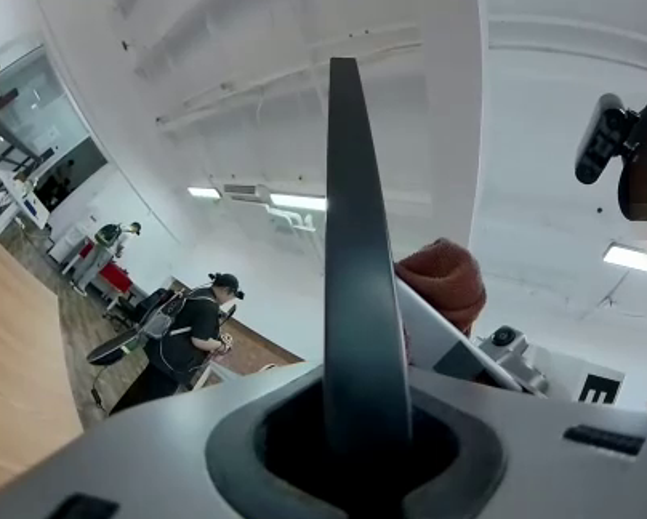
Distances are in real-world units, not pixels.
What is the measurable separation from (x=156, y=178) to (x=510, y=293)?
7.284m

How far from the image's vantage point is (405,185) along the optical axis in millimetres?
2784

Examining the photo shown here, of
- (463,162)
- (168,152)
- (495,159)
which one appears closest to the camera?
(463,162)

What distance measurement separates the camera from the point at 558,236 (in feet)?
6.669

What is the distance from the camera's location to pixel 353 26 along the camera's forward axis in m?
1.693

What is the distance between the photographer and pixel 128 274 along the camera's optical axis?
485.4 centimetres

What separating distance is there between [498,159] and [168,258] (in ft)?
22.069

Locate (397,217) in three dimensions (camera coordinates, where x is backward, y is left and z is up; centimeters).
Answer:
(-324.7, -102.9, 58.8)

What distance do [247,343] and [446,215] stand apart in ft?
12.263

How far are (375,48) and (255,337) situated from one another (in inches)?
167.10

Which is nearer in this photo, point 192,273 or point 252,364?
point 252,364

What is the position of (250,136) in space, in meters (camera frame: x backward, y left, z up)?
(-3.542, 1.177, 1.917)

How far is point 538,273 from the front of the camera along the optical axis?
2.505m

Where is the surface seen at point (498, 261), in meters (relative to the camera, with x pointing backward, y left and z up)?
(-2.787, -2.324, -0.057)

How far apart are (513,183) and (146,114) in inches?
272.16

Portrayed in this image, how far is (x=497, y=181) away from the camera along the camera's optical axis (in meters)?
2.104

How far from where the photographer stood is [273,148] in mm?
3477

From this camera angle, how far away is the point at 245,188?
11.626 feet

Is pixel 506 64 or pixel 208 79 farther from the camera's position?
pixel 208 79

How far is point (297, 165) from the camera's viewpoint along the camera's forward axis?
350.1cm

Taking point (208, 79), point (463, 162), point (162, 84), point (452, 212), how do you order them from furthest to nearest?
1. point (162, 84)
2. point (208, 79)
3. point (452, 212)
4. point (463, 162)

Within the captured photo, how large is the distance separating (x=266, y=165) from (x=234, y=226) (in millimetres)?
2529

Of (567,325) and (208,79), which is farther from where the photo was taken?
(208,79)
